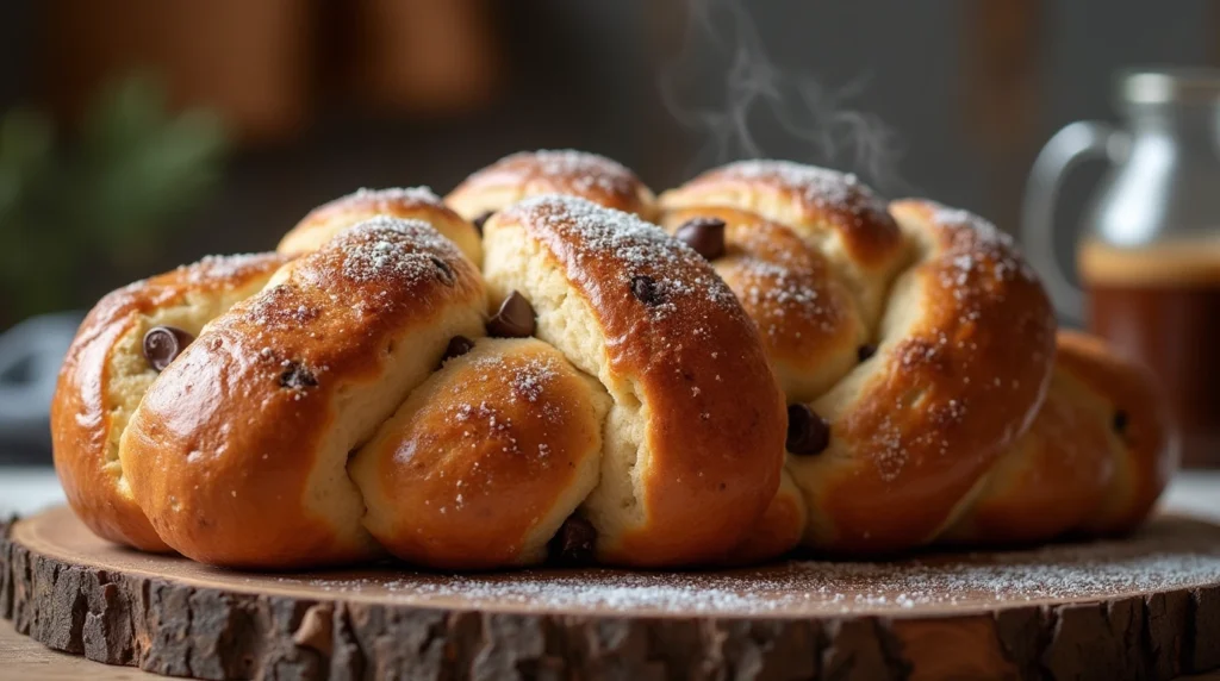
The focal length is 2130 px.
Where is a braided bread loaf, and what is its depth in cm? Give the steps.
Pixel: (599, 381)
Endpoints: (61, 389), (1146, 373)
Span in the image = √((1146 - 61)² + (389 - 373)²) = 1085 px
Physical span ≈ 25.1 cm
Depth = focal length · physical span / span in the image = 2130 · 25.1 / 1085 = 49.3 cm
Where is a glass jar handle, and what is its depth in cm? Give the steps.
Pixel: (1049, 194)
Endpoints: (1056, 308), (1077, 120)
Span in the image = √((1077 - 1056)² + (308 - 120)²) = 189 px
Physical span ≈ 8.1 cm
Depth = focal length · physical span / span in the image = 2130 · 8.1 / 189 = 91.3 cm
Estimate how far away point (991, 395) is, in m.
0.52
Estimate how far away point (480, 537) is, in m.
0.47
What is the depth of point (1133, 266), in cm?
77.8
